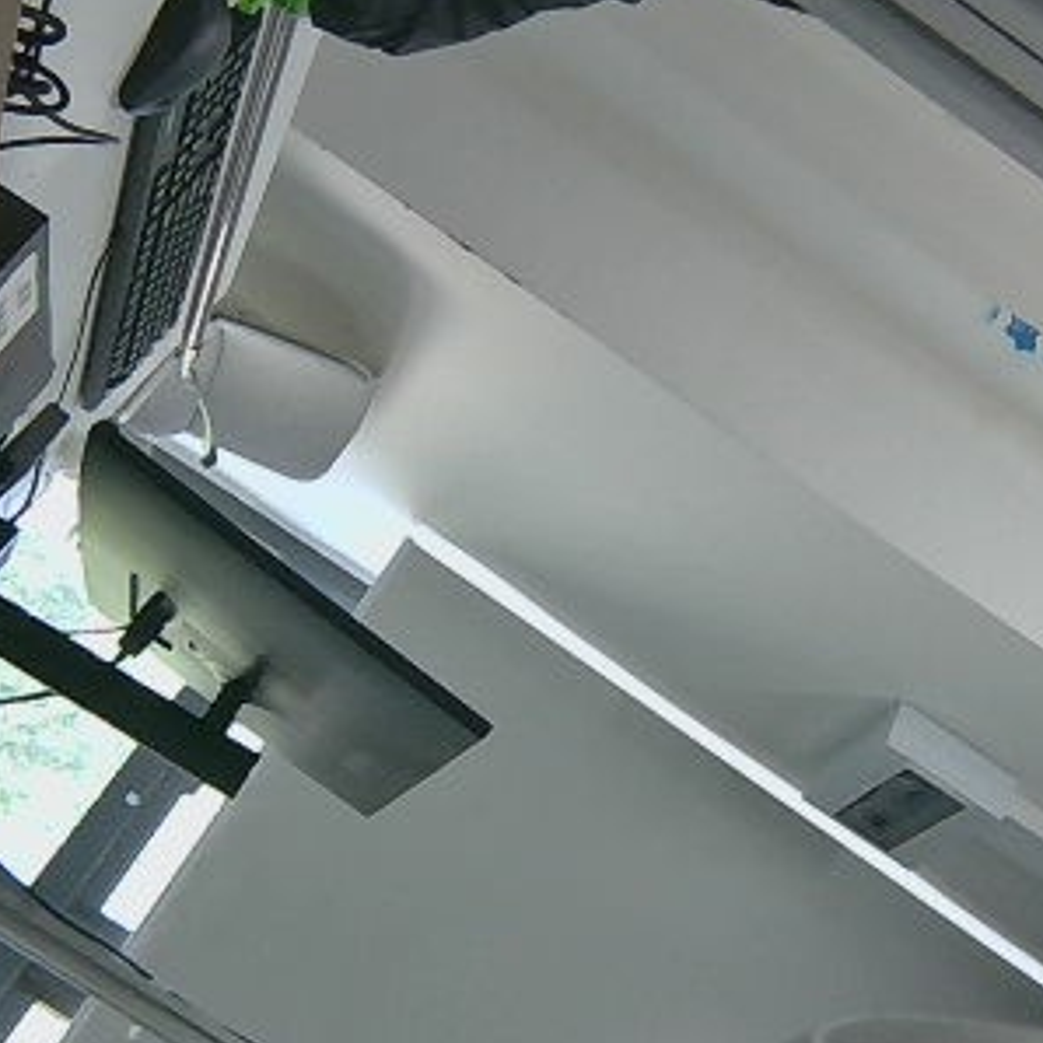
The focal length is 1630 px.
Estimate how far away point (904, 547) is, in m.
2.44
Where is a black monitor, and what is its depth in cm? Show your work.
Pixel: (341, 701)
Edges: (83, 499), (428, 774)
Size in the image = √((428 − 83)² + (774 − 499)²) = 441 px
True size ≈ 31.0 cm
Depth = focal length × true size ÷ size in the image = 1630 × 31.0 ÷ 441 = 114.6 cm
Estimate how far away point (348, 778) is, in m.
1.33
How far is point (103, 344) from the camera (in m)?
1.40
